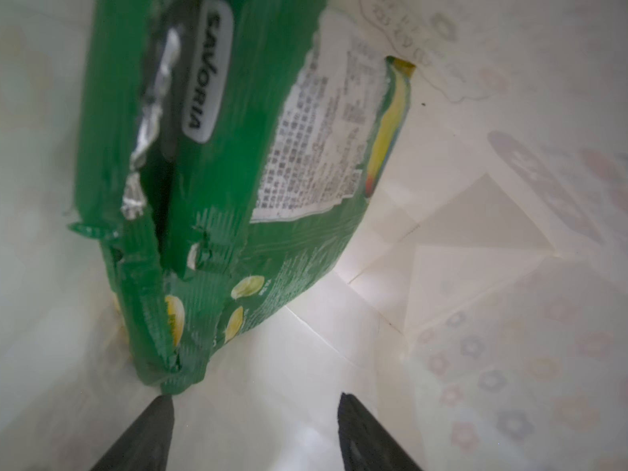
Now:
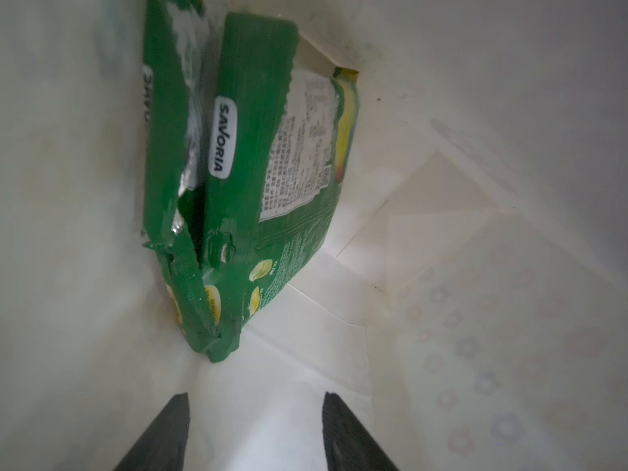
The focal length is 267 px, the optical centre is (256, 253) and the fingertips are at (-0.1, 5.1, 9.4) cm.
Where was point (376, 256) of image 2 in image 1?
[395, 288]
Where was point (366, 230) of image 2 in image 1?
[387, 258]
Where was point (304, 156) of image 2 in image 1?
[331, 144]
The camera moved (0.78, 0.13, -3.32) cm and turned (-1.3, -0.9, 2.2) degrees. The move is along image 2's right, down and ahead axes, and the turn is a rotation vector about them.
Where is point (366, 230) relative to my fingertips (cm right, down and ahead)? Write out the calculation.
In image 1: (387, 258)
Lens distortion: small
Corrected for the turn = (387, 258) rotated by (1.3, 0.9, -2.2) degrees = (392, 247)
Parallax in x = 392 - 366 = 26 px
Pixels from centre = 392 - 256 = 136 px
Depth = (focal length * move right - pixels from centre * move ahead) / parallax = (267 * 0.78 - 136 * (-3.32)) / 26 = (208.26 - (-451.52)) / 26 = 659.78 / 26 = 25.4 cm
Right of the camera ≈ 10.5 cm
Down from the camera ≈ -2.0 cm
Offset = (right, down, depth) - fingertips = (10.5, -2.0, 25.4) - (-0.1, 5.1, 9.4) = (10.6, -7.1, 16.0) cm
Between the fingers? no
